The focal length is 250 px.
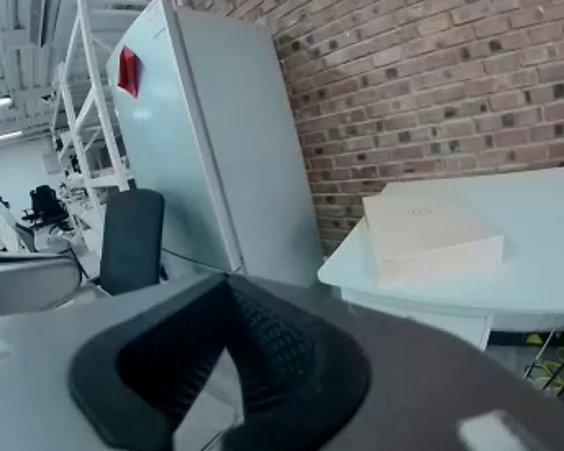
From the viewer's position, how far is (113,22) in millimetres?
762

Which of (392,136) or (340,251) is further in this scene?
(392,136)

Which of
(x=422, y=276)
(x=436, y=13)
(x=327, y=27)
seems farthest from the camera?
(x=327, y=27)

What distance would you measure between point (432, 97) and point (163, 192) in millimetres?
983

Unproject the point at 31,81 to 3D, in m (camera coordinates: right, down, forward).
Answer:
(-3.890, -2.027, 2.165)

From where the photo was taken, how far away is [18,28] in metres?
1.08

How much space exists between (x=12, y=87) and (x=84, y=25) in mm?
3542

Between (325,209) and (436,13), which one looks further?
(325,209)

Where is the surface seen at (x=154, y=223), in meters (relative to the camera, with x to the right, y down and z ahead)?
(-0.340, 0.008, 0.622)

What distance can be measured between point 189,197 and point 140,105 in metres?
0.36

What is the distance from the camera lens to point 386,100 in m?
0.81

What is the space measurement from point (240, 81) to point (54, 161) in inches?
226.47

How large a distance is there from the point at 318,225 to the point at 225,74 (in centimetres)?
83.0

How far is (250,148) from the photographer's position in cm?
76.2

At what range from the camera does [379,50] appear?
721 millimetres

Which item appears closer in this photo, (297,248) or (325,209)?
(297,248)

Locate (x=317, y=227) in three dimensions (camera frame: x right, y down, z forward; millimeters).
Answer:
(162, 9, 1170)

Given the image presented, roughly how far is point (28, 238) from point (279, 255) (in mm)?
2609

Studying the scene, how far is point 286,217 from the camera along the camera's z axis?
3.126 feet

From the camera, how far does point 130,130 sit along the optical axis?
0.75m

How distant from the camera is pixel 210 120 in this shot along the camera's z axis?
622 mm

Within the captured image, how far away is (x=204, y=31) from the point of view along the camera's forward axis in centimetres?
55.8

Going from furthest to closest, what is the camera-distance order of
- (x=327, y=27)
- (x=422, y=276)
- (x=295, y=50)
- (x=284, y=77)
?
(x=284, y=77), (x=295, y=50), (x=327, y=27), (x=422, y=276)
